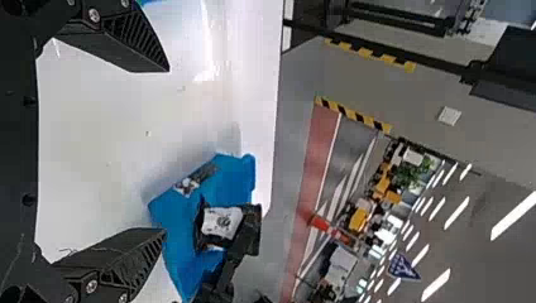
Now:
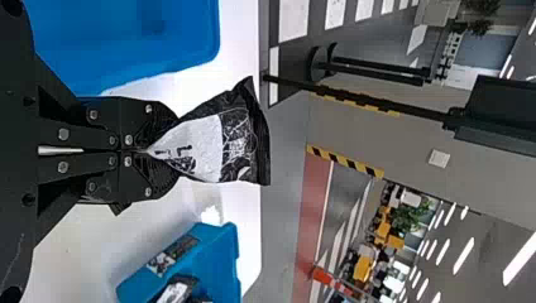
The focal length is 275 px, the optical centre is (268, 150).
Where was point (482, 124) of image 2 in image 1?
[502, 79]
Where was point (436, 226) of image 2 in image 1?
[434, 185]
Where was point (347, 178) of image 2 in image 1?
[352, 134]
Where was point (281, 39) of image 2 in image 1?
out of view
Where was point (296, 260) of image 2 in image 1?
[297, 208]
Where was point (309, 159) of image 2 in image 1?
[316, 111]
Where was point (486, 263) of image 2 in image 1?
[477, 220]
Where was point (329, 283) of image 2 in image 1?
[326, 230]
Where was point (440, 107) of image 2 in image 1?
[460, 60]
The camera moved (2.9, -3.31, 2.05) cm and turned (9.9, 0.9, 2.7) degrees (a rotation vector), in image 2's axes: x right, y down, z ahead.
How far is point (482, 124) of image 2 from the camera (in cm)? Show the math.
Match in image 1: (502, 79)
Lens distortion: small
With the camera's turn undone = (502, 79) rotated by (-9.9, -0.9, -2.7) degrees = (485, 118)
Disparity in y = 118 − 124 = -6 px, too small to triangulate
Depth by eye ≈ 125.0 cm
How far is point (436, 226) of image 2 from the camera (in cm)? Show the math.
Match in image 1: (434, 185)
Lens distortion: small
With the camera's turn undone = (434, 185) rotated by (-9.9, -0.9, -2.7) degrees = (437, 226)
Disparity in x = 437 − 436 = 1 px, too small to triangulate
Depth by eye ≈ 860.6 cm
